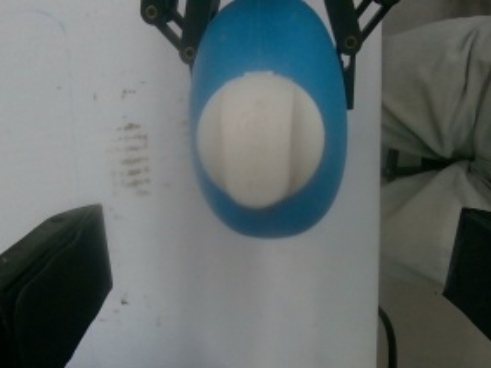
Input: Edge to edge, how wide is the white cap, in mm? A rough figure will do.
Output: 30
